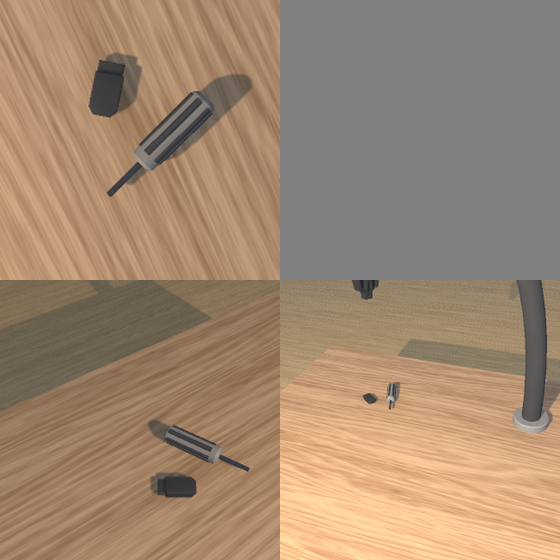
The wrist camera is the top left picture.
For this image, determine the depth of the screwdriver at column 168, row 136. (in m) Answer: 0.434 m.
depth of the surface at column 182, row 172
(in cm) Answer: Approximately 46.3 cm.
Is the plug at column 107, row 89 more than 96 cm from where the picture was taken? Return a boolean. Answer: False
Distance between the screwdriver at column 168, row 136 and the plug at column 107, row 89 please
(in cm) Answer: roughly 6.3 cm
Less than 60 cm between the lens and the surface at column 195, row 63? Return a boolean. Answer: True
